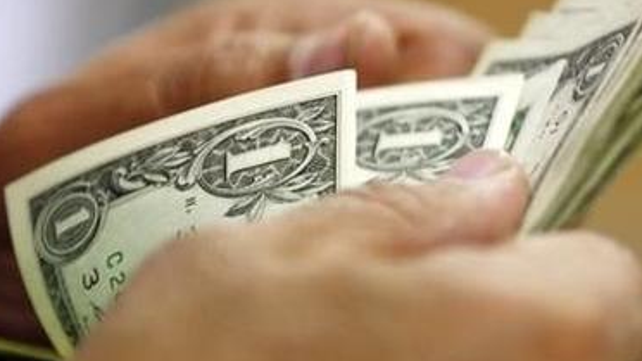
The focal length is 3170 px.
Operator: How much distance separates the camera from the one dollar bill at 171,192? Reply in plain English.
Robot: Along the camera's viewing axis, the one dollar bill at 171,192 is 59.5 centimeters out.
